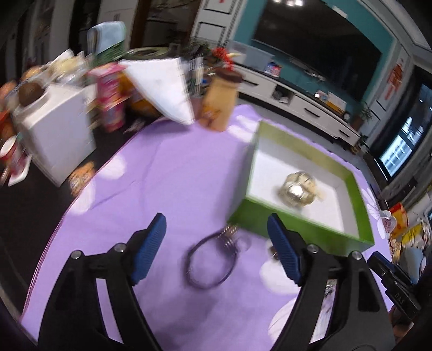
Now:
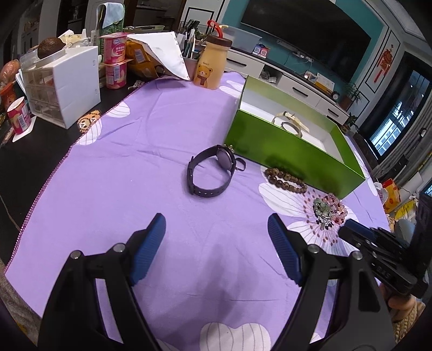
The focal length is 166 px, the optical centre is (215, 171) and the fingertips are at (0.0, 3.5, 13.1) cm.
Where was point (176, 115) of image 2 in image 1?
[177, 176]
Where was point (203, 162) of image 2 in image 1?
[203, 245]
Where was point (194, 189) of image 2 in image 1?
[191, 282]
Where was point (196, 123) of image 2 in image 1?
[198, 189]
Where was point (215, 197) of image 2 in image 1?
[213, 288]
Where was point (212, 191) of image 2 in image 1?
[210, 284]
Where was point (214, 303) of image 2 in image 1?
out of view
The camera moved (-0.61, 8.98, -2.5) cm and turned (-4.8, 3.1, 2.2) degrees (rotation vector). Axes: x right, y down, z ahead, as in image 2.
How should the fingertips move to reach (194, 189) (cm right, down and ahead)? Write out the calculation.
Match in image 1: (191, 282)
Lens distortion: too large to triangulate
Depth by eye ≈ 18.6 cm
Right of the camera = (x - centre x) × depth / focal length = (194 - 215) × 18.6 / 166 = -2.4 cm
Down from the camera = (y - centre y) × depth / focal length = (189 - 171) × 18.6 / 166 = 2.0 cm
From the fingertips = (right, down, depth) - fingertips = (-2.4, 2.0, 18.6) - (0.0, 3.5, 13.1) = (-2.4, -1.5, 5.5) cm
Between the fingers? no
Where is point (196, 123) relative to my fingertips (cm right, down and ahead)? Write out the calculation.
Match in image 1: (198, 189)
Lens distortion: small
Corrected for the turn = (198, 189) rotated by (4.8, -3.1, -2.2) degrees = (189, 176)
Parallax in y = 176 - 123 = 53 px
Pixels from centre = 176 - 171 = 5 px
Depth = (focal length × move down - pixels from centre × move ahead) / parallax = (166 × 8.98 - 5 × (-2.5)) / 53 = (1490.68 - (-12.5)) / 53 = 1503.18 / 53 = 28.4 cm
Right of the camera ≈ -3.5 cm
Down from the camera ≈ -8.4 cm
From the fingertips = (right, down, depth) - fingertips = (-3.5, -8.4, 28.4) - (0.0, 3.5, 13.1) = (-3.5, -11.9, 15.3) cm
Between the fingers? no
